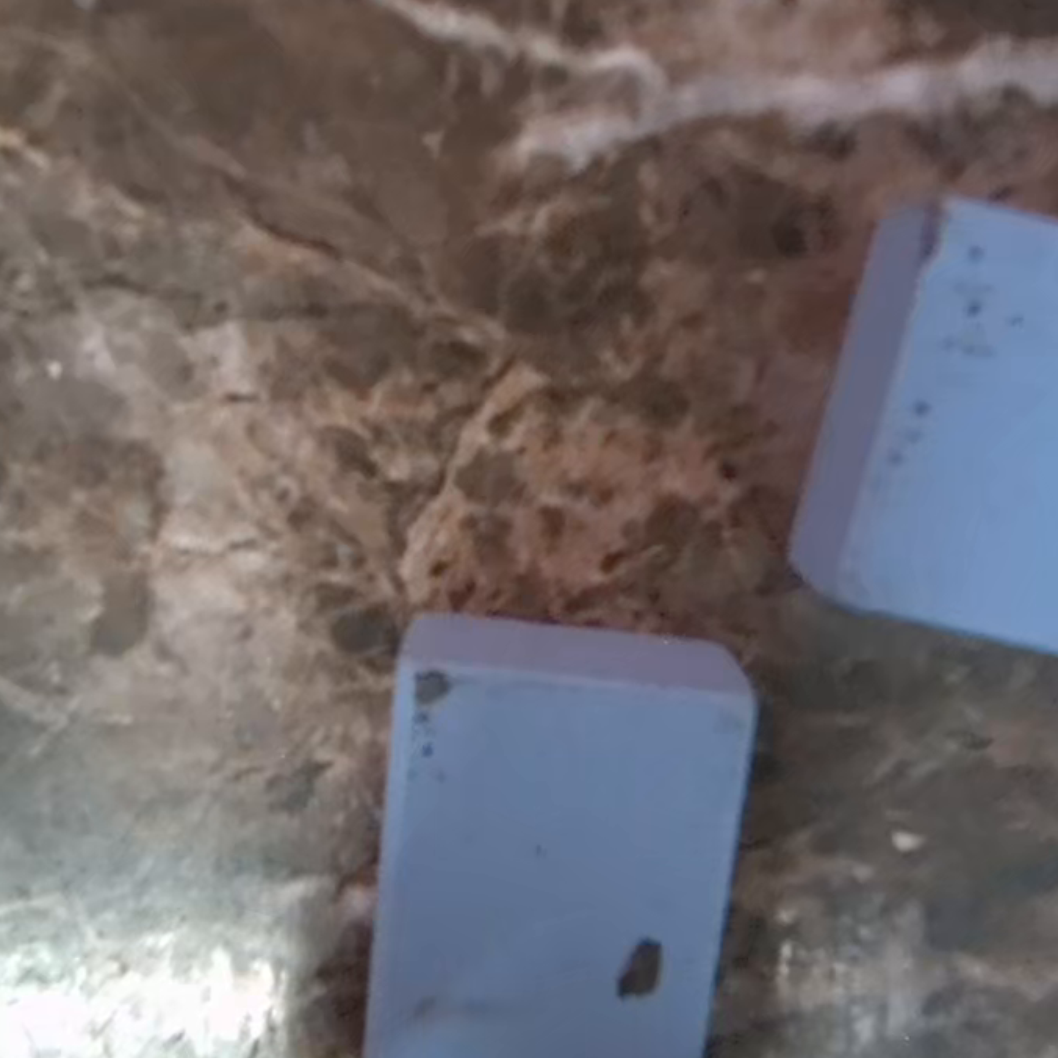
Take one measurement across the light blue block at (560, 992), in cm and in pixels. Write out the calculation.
True span ≈ 2.8 cm
Opposite edges: (371, 970), (711, 1011)
Span in pixels = sqrt((711 - 371)^2 + (1011 - 970)^2) = 342 px
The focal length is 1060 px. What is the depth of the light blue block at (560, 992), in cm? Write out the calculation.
Depth = focal length * true span / span in pixels = 1060 * 2.8 / 342 = 8.7 cm
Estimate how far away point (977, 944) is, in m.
0.100
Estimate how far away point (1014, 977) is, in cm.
10.0
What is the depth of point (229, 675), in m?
0.098
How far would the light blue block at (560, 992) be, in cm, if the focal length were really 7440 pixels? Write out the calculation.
Depth = focal length * true span / span in pixels = 7440 * 2.8 / 342 = 60.9 cm
